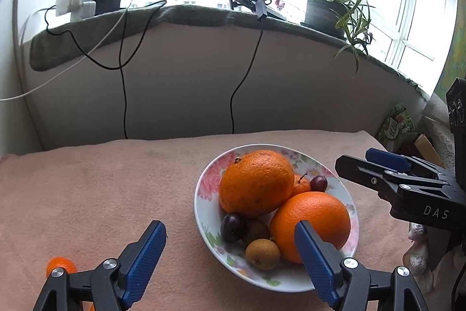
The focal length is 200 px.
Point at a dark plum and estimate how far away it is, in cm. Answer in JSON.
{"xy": [233, 229], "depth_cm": 15.7}
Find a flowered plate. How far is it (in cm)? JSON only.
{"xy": [289, 277], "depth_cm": 14.5}
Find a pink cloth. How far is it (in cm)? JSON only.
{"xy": [77, 203], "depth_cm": 18.2}
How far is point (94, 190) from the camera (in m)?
0.199
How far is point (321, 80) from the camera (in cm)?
44.8
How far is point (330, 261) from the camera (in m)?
0.073
